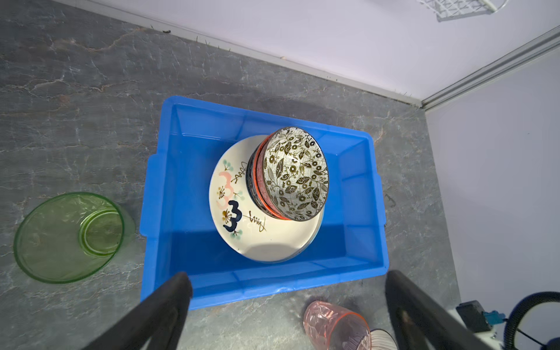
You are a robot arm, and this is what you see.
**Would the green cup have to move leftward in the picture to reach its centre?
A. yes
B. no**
B

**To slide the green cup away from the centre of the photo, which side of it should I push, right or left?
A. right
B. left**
A

